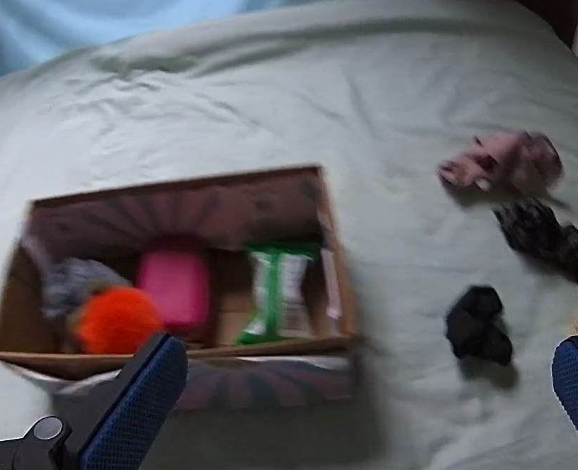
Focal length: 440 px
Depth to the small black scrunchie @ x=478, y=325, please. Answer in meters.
That's 0.339 m.

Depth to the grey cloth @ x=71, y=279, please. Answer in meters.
That's 0.362 m.

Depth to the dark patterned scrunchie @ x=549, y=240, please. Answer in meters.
That's 0.375 m.

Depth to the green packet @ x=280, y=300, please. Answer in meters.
That's 0.374 m.

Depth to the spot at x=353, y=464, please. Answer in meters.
That's 0.313 m.

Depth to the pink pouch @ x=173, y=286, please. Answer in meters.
That's 0.397 m.

